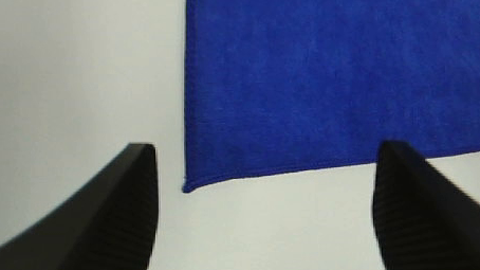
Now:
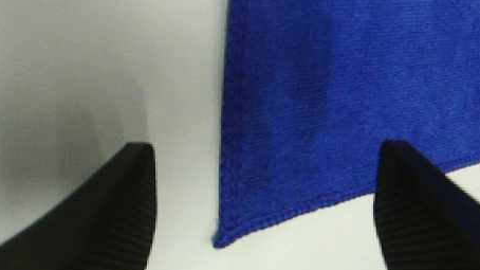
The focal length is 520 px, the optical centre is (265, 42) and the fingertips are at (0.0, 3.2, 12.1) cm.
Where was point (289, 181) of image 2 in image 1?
[225, 157]
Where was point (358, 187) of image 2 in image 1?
[271, 167]
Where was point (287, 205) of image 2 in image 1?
[224, 171]
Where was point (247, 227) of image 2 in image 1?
[202, 181]
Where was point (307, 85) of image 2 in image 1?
[232, 101]
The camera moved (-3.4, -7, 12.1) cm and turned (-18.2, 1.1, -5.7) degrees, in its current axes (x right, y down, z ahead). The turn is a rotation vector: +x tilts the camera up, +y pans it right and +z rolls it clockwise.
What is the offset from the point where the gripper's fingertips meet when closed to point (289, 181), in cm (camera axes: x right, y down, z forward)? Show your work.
Same point in image 1: (225, 157)
Lens distortion: small
With the camera's turn undone = (225, 157) rotated by (18.2, -1.1, 5.7) degrees = (213, -15)
Disparity in y = -15 - 181 = -196 px
Pixels from centre = -15 - 42 = -57 px
Depth = (focal length × move down - pixels from centre × move ahead) / disparity = (520 × (-7) - (-57) × 12.1) / (-196) = (-3640 - (-689.7)) / (-196) = -2950.3 / (-196) = 15.1 cm
Right of the camera = (x - centre x) × depth / focal length = (289 - 265) × 15.1 / 520 = 0.7 cm
Down from the camera = (y - centre y) × depth / focal length = (181 - 42) × 15.1 / 520 = 4.0 cm
Offset = (right, down, depth) - fingertips = (0.7, 4.0, 15.1) - (0.0, 3.2, 12.1) = (0.7, 0.8, 3.0) cm
Would the fingertips close on that exact spot? no
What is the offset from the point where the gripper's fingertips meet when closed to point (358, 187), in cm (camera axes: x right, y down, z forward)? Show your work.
Same point in image 1: (271, 167)
Lens distortion: small
With the camera's turn undone = (271, 167) rotated by (18.2, -1.1, 5.7) degrees = (257, -1)
Disparity in y = -1 - 187 = -188 px
Pixels from centre = -1 - 42 = -43 px
Depth = (focal length × move down - pixels from centre × move ahead) / disparity = (520 × (-7) - (-43) × 12.1) / (-188) = (-3640 - (-520.3)) / (-188) = -3119.7 / (-188) = 16.6 cm
Right of the camera = (x - centre x) × depth / focal length = (358 - 265) × 16.6 / 520 = 3.0 cm
Down from the camera = (y - centre y) × depth / focal length = (187 - 42) × 16.6 / 520 = 4.6 cm
Offset = (right, down, depth) - fingertips = (3.0, 4.6, 16.6) - (0.0, 3.2, 12.1) = (3.0, 1.4, 4.5) cm
Would the fingertips close on that exact spot? no
